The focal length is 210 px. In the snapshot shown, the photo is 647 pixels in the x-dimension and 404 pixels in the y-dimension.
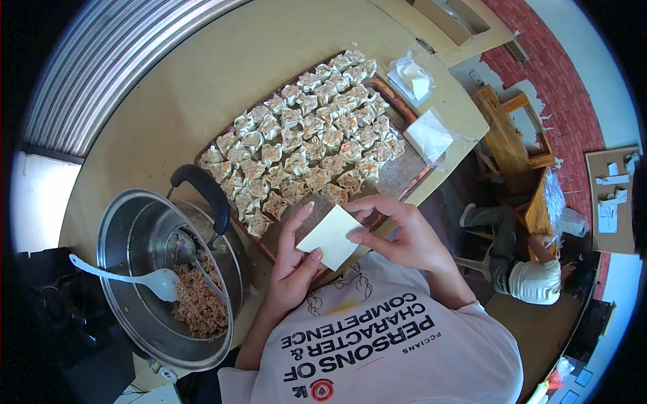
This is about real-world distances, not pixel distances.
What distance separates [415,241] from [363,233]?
0.066 meters

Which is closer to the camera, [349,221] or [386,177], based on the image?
[349,221]

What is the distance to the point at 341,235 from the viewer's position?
269 millimetres

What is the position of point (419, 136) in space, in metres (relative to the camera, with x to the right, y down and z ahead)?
(0.151, -0.122, 0.321)

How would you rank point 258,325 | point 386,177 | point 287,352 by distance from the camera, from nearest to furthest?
1. point 287,352
2. point 258,325
3. point 386,177

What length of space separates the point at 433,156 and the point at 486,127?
0.256 metres

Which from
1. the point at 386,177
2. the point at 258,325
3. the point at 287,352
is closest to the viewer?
the point at 287,352

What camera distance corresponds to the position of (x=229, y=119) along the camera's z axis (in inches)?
12.79

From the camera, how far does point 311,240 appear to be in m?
0.261

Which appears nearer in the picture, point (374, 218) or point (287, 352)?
point (287, 352)

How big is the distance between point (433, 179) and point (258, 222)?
0.316m

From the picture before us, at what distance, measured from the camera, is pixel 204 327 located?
10.18 inches

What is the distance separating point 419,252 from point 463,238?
1653 mm

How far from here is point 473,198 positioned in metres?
1.476

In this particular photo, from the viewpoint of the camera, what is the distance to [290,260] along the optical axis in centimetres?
25.7

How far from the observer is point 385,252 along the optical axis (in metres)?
0.243

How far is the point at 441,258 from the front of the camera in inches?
9.46

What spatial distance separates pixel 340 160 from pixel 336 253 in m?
0.137

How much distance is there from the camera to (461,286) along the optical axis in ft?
0.894

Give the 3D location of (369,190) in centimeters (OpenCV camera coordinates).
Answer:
(6.0, -2.8, 33.5)

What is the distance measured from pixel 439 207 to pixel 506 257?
2.281 ft

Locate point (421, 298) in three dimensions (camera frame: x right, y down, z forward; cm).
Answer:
(11.9, 12.3, 24.1)
